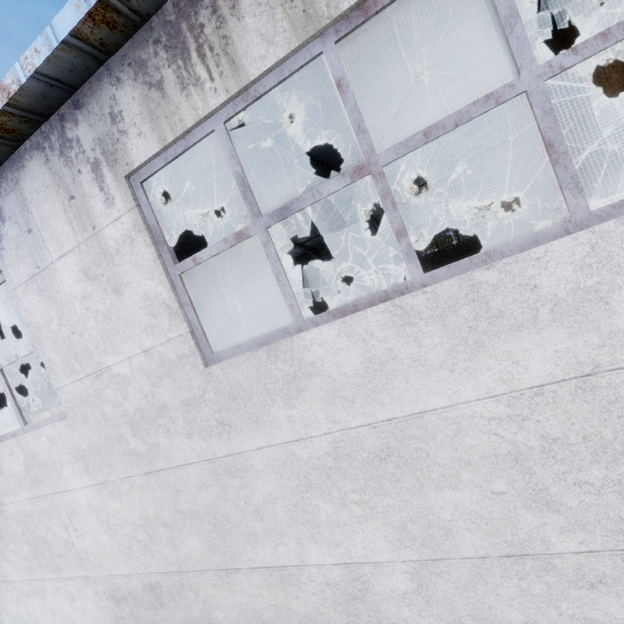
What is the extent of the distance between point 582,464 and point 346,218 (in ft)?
49.0

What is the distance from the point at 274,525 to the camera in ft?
10.8

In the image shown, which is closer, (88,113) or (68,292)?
(88,113)

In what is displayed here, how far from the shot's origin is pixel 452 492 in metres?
2.62

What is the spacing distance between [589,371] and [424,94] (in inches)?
300

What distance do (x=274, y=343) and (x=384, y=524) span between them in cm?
194

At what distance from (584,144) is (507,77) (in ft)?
9.25

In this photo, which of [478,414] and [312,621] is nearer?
[478,414]

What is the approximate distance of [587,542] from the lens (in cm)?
235

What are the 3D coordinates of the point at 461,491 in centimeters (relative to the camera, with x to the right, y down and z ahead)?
(124, 149, 259)

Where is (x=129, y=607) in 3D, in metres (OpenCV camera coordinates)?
(-2.56, 4.15, 4.38)

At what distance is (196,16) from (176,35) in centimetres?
23

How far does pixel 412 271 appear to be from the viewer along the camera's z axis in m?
2.47

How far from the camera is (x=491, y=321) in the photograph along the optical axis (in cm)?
230

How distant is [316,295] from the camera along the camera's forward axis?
4281cm

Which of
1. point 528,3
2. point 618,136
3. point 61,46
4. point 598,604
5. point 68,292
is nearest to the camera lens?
point 598,604

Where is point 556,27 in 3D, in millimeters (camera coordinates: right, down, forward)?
(5422, -6309, 6926)

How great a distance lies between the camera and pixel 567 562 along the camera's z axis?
242 cm

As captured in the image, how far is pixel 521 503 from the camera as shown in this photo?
245 cm

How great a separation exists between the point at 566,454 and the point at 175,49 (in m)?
4.56

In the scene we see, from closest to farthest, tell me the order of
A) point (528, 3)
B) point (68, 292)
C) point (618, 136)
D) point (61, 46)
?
point (61, 46) < point (68, 292) < point (528, 3) < point (618, 136)

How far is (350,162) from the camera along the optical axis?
10141 mm
